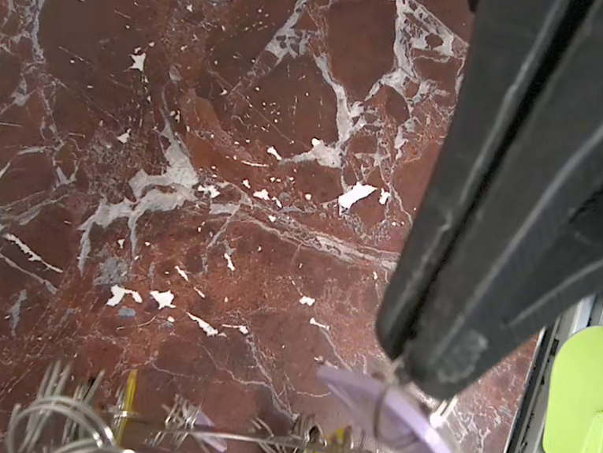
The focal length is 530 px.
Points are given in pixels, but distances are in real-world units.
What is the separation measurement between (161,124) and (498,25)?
0.926 ft

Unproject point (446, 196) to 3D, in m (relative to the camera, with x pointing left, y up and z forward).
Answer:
(-0.021, 0.004, 0.076)

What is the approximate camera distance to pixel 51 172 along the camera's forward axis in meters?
0.31

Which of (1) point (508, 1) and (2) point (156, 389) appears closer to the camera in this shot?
(1) point (508, 1)

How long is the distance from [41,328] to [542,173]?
280 millimetres

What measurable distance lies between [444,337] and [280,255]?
25.3cm

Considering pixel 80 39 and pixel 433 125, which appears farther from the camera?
pixel 433 125

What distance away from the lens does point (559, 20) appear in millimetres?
72

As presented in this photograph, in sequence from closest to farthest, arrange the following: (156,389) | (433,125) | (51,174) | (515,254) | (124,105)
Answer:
(515,254)
(156,389)
(51,174)
(124,105)
(433,125)

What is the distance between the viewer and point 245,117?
13.62 inches

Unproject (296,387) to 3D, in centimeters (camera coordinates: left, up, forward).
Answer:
(0.1, -8.5, 30.4)

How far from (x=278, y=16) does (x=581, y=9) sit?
0.33 m

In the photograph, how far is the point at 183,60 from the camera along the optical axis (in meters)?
0.35

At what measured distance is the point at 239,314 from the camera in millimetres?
309

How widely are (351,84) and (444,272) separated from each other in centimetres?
31.3

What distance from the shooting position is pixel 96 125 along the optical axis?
32.5 centimetres

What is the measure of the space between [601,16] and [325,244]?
269mm

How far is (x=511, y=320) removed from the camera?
81mm

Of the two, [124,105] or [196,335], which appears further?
[124,105]

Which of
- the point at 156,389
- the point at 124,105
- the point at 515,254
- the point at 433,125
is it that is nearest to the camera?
the point at 515,254

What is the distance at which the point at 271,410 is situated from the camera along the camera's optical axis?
29.7 cm

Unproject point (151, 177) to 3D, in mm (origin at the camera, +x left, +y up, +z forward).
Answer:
(87, 27, 322)

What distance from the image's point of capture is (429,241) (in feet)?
0.25
